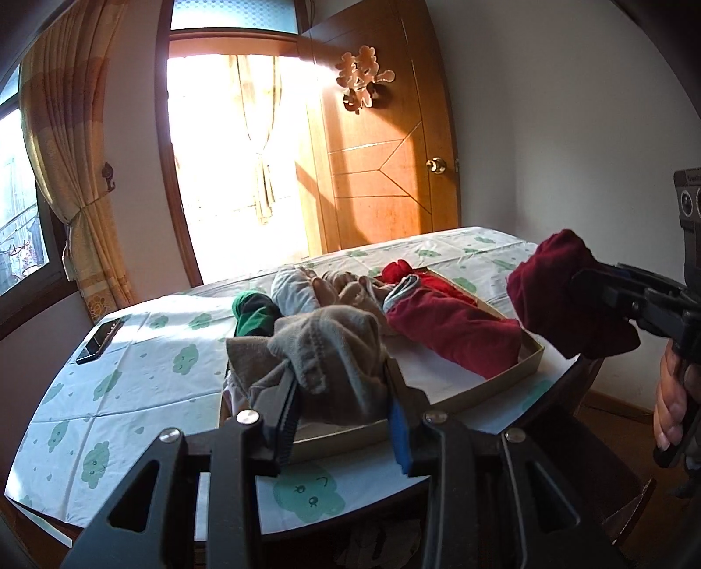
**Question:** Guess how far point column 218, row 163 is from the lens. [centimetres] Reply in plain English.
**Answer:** In camera coordinates, point column 218, row 163 has a depth of 237.0 centimeters.

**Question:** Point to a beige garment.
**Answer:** column 324, row 355

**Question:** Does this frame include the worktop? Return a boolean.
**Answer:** True

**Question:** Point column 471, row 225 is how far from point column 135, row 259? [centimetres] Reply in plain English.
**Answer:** Taking depth into account, point column 135, row 259 and point column 471, row 225 are 138.9 centimeters apart.

